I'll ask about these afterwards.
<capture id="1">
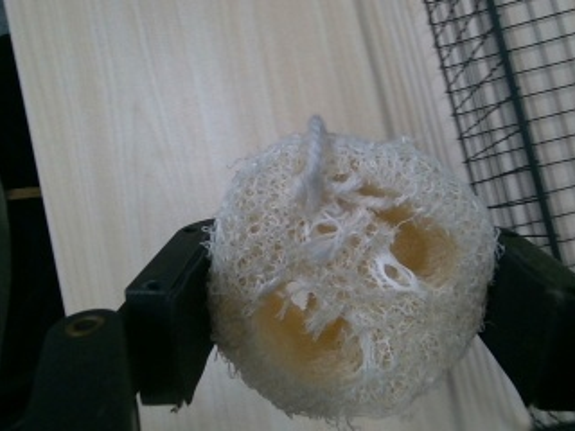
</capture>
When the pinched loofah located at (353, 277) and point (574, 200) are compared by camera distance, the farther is point (574, 200).
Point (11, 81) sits 14.1 inches from the camera.
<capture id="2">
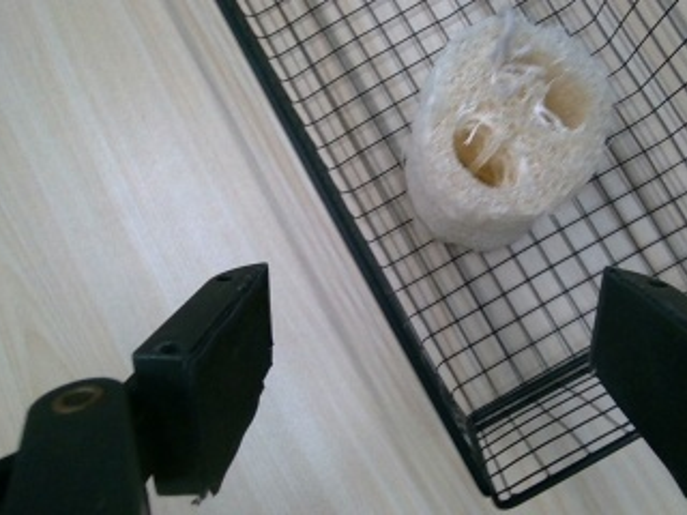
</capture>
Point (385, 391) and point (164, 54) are 8.0 inches apart.
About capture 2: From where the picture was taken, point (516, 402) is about 8.1 inches away.
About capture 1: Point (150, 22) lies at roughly 9.3 inches from the camera.
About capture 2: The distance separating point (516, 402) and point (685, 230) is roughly 4.4 inches.
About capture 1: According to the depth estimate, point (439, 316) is 2.7 inches from the camera.
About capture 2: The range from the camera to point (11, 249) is 9.9 inches.
